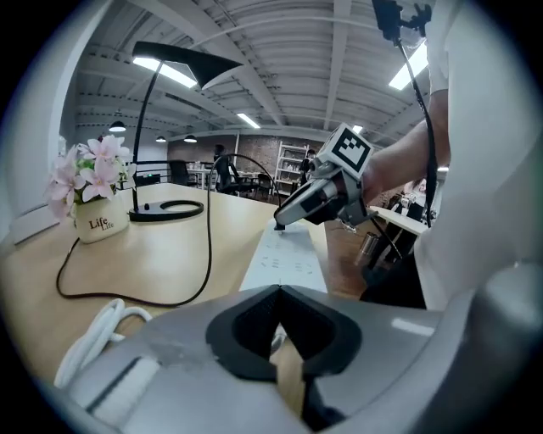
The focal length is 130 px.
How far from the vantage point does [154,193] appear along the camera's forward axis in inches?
16.64

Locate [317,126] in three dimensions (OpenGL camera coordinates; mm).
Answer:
(1503, 3142, -3689)

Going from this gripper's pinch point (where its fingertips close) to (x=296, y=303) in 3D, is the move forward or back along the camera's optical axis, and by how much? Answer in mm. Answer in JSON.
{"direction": "back", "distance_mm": 30}

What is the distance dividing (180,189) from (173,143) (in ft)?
20.317

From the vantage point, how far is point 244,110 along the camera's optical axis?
321.9 centimetres

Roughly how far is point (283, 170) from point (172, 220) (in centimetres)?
444.7

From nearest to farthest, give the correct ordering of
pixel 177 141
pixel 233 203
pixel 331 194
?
1. pixel 331 194
2. pixel 233 203
3. pixel 177 141

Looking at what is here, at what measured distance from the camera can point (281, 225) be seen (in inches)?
9.13

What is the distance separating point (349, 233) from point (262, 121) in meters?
4.477

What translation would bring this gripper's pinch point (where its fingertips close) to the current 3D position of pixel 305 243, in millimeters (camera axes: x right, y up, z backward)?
(45, 12, -95)

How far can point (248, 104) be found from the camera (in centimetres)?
294.3

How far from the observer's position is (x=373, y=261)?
142.7cm

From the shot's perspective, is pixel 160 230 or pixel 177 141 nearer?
pixel 160 230

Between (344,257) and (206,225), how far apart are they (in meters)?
1.864

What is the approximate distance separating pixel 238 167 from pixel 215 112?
2078 millimetres

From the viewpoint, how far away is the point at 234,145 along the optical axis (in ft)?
14.035

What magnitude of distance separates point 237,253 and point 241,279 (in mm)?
54

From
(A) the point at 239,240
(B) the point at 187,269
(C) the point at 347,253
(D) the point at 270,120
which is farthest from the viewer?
(D) the point at 270,120

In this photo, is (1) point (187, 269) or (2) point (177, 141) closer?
(1) point (187, 269)

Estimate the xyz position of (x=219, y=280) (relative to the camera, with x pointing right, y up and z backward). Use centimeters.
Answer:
(-6.6, -7.6, -14.0)

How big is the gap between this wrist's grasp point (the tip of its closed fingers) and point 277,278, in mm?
19

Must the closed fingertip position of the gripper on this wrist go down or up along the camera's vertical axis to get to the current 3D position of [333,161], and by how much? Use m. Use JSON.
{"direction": "up", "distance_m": 0.138}

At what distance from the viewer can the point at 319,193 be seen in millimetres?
197

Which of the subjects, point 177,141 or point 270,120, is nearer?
point 270,120

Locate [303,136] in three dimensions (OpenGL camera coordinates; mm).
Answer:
(1034, 2853, -3955)

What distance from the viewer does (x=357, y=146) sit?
154 mm

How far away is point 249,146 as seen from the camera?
4.317 m
